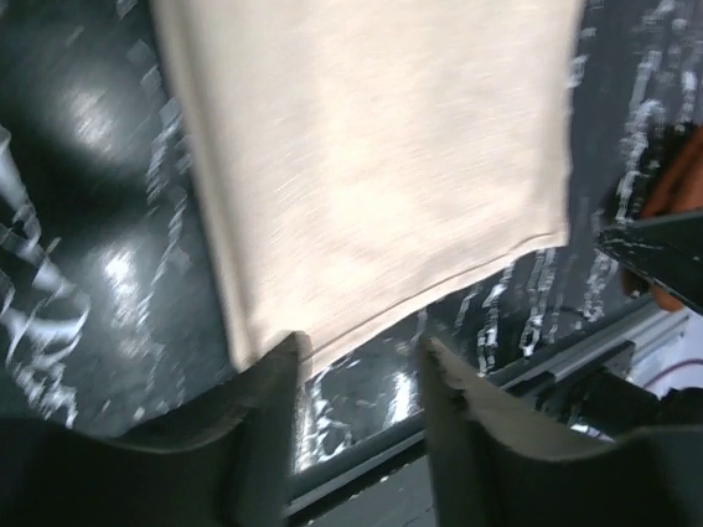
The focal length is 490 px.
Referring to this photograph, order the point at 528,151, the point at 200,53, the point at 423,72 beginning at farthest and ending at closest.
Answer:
1. the point at 528,151
2. the point at 423,72
3. the point at 200,53

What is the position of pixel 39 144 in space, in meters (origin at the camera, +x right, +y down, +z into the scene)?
(-0.103, -0.039, 0.163)

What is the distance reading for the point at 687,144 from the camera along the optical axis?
1.571ft

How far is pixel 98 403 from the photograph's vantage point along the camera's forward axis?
0.20 meters

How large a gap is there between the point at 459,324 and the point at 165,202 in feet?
0.73

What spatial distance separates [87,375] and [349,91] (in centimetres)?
16.5

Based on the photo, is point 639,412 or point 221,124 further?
point 639,412

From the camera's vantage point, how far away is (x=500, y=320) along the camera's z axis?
37.5cm

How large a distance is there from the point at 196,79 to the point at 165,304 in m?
0.09

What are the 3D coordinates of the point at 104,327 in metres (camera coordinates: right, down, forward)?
(-0.098, 0.026, 0.193)

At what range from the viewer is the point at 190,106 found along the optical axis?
18.8 cm

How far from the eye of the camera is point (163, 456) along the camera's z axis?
0.03 m

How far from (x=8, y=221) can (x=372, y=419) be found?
23.0 cm

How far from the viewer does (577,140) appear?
0.36m

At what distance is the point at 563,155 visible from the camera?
0.36 m

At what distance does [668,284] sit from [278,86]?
0.24m

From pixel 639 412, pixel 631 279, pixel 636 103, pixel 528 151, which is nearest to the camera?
pixel 528 151

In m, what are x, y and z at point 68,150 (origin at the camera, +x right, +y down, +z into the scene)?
(-0.097, -0.039, 0.169)

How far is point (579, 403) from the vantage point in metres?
0.49

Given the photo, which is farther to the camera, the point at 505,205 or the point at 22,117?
the point at 505,205

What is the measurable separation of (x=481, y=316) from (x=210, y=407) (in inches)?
11.87

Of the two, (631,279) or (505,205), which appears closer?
(505,205)

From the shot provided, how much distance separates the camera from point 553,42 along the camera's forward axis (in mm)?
309
